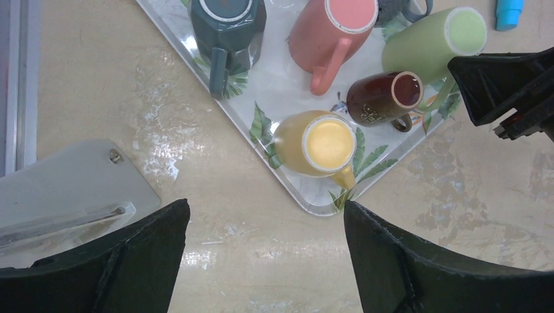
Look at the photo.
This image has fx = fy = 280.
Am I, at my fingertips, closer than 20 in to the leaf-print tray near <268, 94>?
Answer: yep
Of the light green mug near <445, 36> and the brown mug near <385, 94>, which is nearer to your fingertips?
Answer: brown mug
